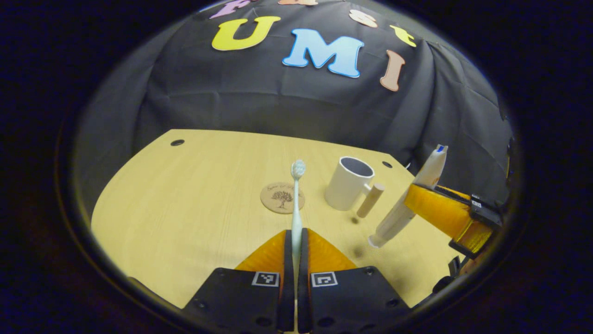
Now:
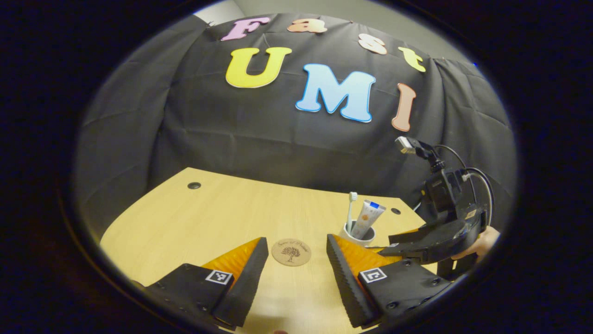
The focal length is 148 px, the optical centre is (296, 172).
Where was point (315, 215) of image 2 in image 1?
[304, 160]
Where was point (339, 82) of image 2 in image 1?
[327, 43]
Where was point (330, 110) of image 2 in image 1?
[317, 65]
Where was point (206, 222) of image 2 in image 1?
[190, 172]
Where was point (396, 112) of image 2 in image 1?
[385, 73]
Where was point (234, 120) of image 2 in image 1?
[218, 79]
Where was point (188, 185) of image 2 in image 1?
[171, 143]
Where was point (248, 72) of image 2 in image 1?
[235, 37]
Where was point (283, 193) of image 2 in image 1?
[270, 142]
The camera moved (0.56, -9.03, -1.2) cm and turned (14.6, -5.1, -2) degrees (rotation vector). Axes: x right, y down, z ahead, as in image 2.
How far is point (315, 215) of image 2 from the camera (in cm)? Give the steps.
Match in image 1: (304, 160)
Lens distortion: too large to triangulate
Depth ~ 51.2 cm
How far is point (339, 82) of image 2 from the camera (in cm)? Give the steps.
Match in image 1: (327, 43)
Lens distortion: too large to triangulate
Depth ~ 64.8 cm
